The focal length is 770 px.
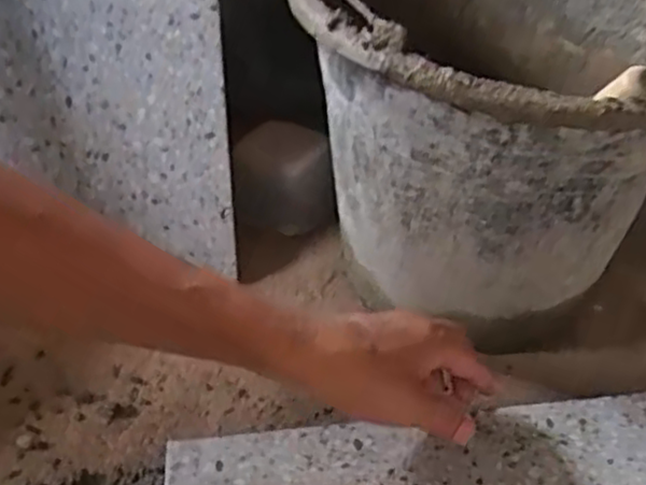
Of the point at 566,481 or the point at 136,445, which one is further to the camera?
the point at 136,445

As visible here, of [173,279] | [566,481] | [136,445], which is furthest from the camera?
[136,445]

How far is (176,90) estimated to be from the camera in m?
0.67

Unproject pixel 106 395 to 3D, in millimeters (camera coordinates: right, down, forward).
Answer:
(-167, 120, 616)

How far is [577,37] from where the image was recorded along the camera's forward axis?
0.73 meters

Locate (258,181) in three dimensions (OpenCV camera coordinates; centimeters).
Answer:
(-5.8, -5.7, 74.4)

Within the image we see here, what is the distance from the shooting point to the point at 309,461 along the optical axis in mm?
524

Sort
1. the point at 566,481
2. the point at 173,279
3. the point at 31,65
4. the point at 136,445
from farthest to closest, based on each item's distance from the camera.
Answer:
the point at 31,65 > the point at 136,445 > the point at 566,481 > the point at 173,279

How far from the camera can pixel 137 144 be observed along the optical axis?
677mm

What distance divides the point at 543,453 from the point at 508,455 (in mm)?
25

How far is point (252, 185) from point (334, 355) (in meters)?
0.35

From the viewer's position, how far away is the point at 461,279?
0.58 m

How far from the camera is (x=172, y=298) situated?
1.398 feet

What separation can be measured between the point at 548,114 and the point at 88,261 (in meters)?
0.27

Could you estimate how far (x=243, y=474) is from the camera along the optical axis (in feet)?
1.69

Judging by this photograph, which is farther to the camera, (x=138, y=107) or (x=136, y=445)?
(x=138, y=107)

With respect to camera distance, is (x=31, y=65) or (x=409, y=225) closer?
(x=409, y=225)

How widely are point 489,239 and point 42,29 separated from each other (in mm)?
397

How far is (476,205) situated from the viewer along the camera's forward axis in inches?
21.06

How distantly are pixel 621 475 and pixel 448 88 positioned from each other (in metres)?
0.29

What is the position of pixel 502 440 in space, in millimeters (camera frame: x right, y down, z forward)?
(129, 142, 536)

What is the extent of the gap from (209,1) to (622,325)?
463mm

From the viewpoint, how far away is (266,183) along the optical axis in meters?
0.74
